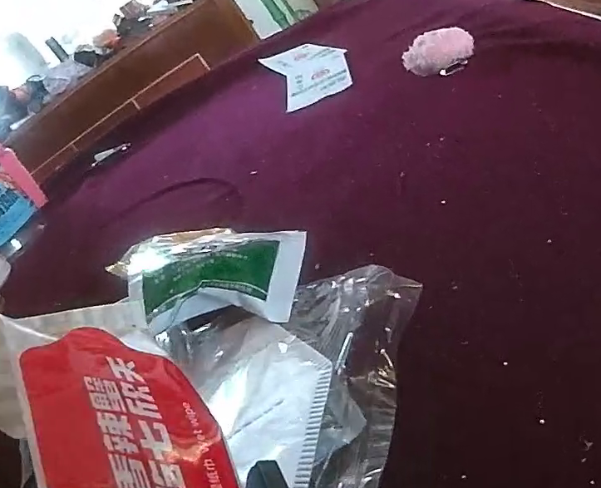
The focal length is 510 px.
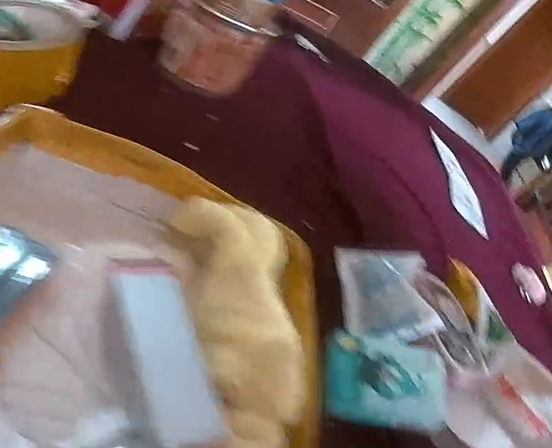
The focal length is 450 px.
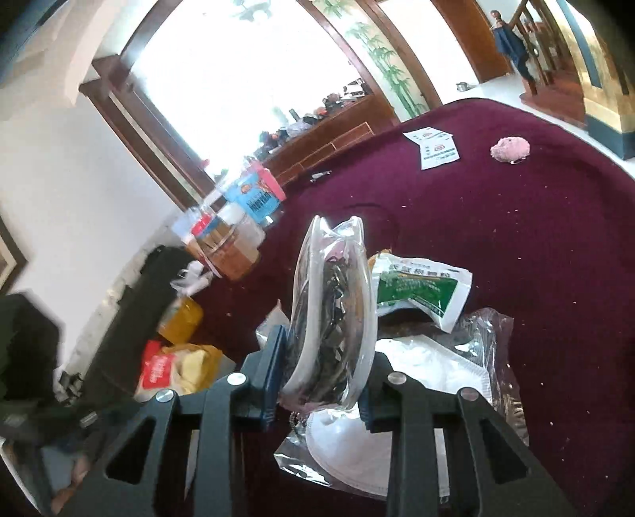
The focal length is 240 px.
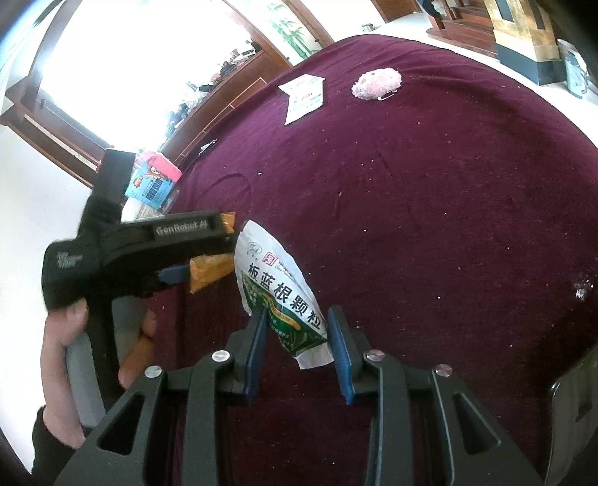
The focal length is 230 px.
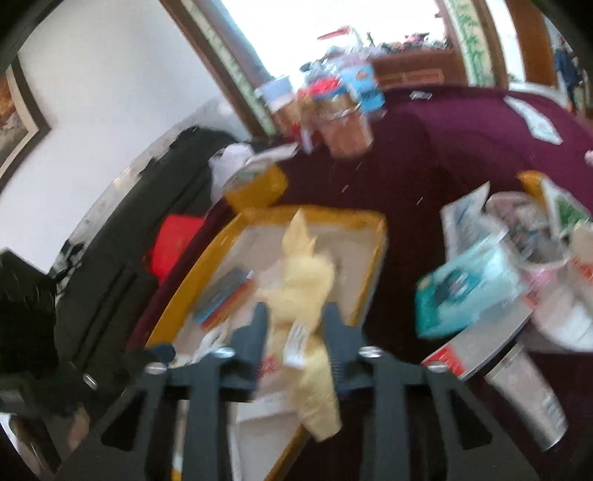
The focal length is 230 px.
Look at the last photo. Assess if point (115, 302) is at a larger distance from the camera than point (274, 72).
no
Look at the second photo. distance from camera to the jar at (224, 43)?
I'd estimate 37.7 cm.
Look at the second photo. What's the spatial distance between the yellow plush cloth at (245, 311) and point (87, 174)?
They're about 12.5 cm apart.
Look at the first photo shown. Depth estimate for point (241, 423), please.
Point (241, 423) sits about 16.0 cm away.
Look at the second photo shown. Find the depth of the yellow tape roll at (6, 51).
24.5 cm.
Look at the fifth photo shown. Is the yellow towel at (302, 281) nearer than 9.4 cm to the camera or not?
no
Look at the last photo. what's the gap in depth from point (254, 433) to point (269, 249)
Roughly 13.8 cm.
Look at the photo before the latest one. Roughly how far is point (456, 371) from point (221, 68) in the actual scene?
They're about 132.8 cm apart.
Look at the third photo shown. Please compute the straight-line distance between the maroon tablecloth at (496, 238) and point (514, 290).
Looks like 6.1 cm.
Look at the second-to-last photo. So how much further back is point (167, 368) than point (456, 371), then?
14.1 cm behind.
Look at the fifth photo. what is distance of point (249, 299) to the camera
I'd estimate 23.9 cm.
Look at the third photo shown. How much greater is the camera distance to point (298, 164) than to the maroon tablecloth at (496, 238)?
My estimate is 102.3 cm.
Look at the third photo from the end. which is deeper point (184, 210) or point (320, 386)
Point (184, 210) is further away.
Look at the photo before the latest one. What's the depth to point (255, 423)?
Maybe 12.6 cm.
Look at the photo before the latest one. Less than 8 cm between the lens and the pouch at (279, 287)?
no
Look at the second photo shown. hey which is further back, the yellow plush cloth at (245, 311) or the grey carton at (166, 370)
The yellow plush cloth is more distant.
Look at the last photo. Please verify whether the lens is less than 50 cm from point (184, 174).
no
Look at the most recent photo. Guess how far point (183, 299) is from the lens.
Approximately 23.9 cm.
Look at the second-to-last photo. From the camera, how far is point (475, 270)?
Roughly 9.2 cm from the viewpoint.
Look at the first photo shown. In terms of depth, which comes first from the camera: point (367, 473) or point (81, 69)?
Pretty sure it's point (367, 473).
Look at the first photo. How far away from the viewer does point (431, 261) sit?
That's 22.5 cm.
